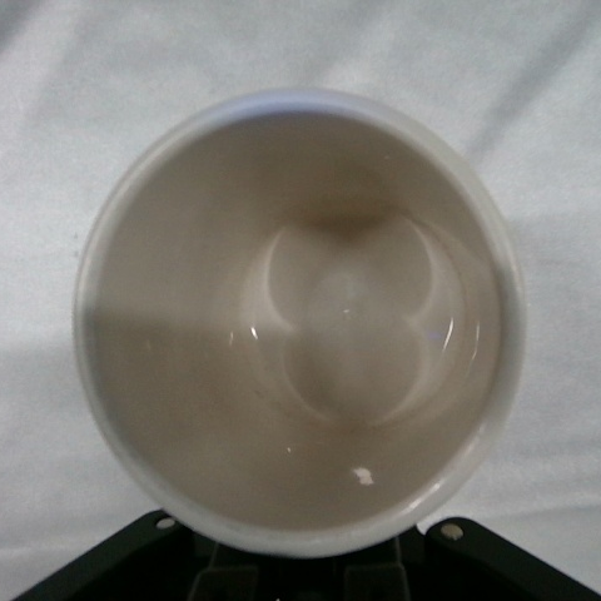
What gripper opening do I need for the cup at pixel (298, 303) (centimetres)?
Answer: 8.9
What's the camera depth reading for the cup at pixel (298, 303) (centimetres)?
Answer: 18.2
